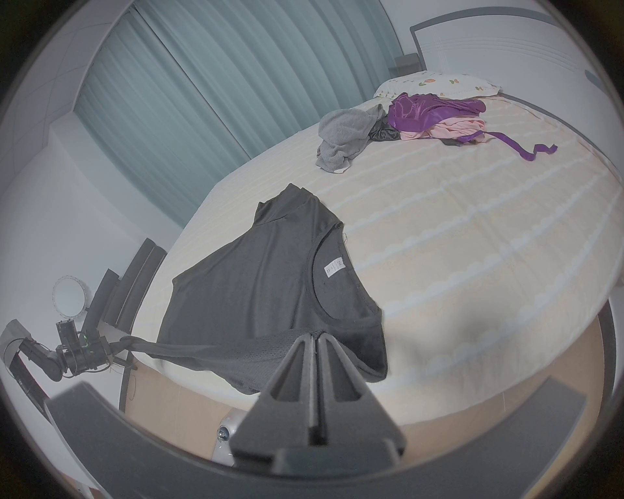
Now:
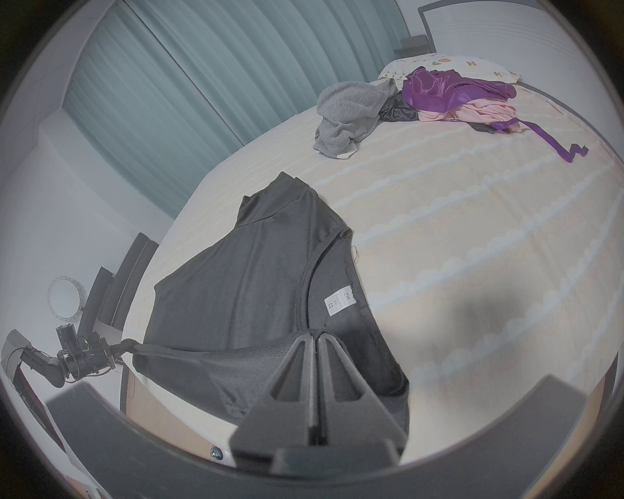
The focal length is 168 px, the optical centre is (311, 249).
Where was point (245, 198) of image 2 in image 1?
[260, 204]
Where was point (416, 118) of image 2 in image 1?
[398, 137]
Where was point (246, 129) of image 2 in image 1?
[252, 143]
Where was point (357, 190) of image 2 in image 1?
[348, 197]
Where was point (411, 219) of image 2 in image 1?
[384, 214]
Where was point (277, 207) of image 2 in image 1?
[288, 210]
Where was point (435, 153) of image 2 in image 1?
[408, 166]
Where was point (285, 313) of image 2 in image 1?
[296, 279]
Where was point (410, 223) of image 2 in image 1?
[383, 216]
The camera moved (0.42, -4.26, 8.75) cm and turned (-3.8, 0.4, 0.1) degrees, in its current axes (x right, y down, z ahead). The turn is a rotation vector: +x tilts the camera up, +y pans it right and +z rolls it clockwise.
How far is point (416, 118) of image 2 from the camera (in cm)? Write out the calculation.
Same point in image 1: (398, 137)
Lens distortion: too large to triangulate
Depth ≈ 29.1 cm
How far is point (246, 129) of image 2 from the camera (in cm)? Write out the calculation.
Same point in image 1: (252, 143)
Lens distortion: too large to triangulate
Depth ≈ 123.8 cm
